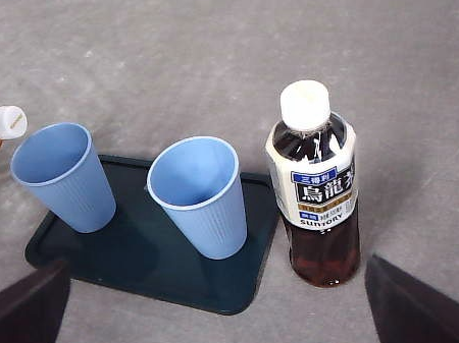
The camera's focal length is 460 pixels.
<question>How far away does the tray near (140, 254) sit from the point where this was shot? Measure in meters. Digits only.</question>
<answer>0.481</answer>
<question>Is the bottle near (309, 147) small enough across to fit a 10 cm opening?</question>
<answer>Yes.</answer>
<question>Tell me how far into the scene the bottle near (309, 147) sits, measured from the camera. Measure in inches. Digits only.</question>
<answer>11.8</answer>
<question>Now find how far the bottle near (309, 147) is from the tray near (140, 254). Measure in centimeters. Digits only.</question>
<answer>25.3</answer>
